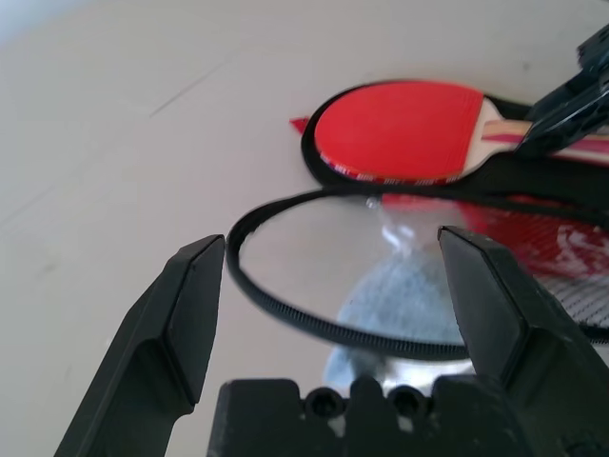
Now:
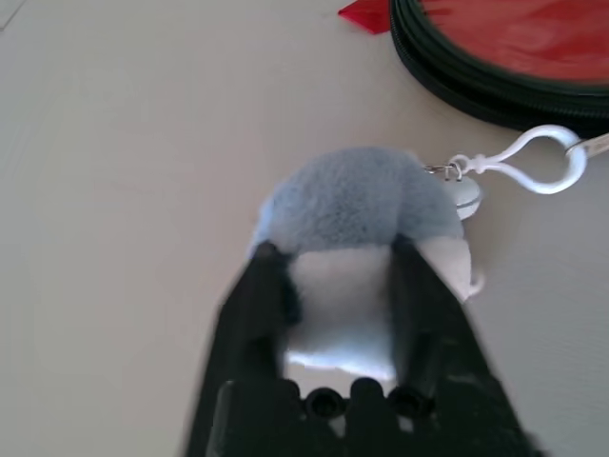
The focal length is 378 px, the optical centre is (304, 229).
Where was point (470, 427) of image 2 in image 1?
on the gripper
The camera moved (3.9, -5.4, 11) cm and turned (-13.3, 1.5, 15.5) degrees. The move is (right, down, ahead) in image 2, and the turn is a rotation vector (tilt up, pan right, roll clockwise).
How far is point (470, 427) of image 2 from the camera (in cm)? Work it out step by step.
In image 1: it moves with the camera, so can't triangulate
Depth by eye: about 5.5 cm
